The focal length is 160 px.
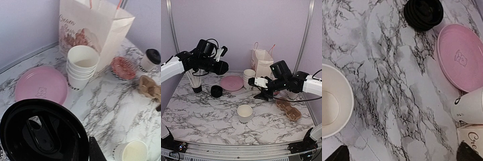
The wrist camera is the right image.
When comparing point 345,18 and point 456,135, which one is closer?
point 345,18

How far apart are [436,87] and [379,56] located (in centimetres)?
14.7

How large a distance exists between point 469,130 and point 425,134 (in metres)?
0.097

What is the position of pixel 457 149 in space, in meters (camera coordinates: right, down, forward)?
(0.131, 0.166, 0.354)

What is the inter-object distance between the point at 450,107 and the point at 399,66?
0.509ft

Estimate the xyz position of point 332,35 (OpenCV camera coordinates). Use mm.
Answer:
(-142, -89, 304)

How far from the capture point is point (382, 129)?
0.981 ft

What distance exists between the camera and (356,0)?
1.139 ft

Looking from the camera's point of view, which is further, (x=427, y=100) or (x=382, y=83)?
(x=427, y=100)

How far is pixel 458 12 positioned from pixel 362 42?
13.89 inches

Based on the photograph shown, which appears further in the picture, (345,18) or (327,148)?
(345,18)

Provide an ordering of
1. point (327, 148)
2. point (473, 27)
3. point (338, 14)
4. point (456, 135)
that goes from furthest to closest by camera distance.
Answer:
1. point (473, 27)
2. point (456, 135)
3. point (338, 14)
4. point (327, 148)

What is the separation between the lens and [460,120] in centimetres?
34.8

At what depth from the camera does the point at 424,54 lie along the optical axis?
1.260 feet

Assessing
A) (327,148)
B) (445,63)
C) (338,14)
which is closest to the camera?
(327,148)

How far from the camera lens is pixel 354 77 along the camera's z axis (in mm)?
303

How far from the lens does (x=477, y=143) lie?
303 millimetres

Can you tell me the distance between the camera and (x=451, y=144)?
0.351 meters

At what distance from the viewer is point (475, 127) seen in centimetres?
31.9

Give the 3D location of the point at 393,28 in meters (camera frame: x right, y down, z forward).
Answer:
(-0.021, -0.120, 0.367)

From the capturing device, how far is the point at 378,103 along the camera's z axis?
0.309 m

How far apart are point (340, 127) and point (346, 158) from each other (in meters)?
0.090

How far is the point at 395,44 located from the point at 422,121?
17.7cm
